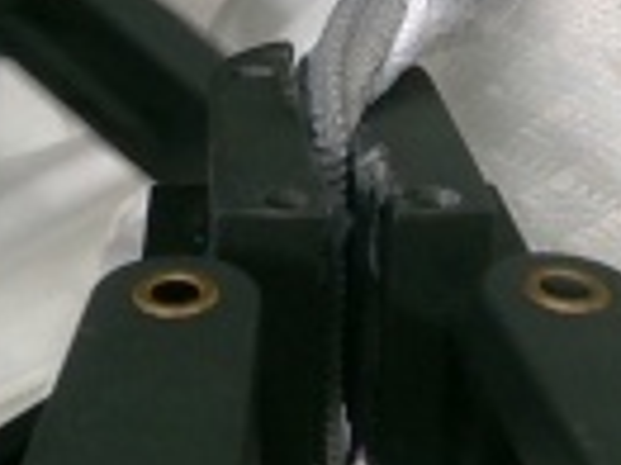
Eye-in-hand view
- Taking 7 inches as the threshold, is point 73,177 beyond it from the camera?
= yes
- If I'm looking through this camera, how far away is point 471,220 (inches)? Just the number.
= 3.0
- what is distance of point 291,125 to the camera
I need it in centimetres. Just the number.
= 8.9
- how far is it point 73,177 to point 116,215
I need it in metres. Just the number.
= 0.023
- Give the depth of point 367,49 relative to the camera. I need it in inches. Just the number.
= 3.8
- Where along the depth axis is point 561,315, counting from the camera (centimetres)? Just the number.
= 7.1
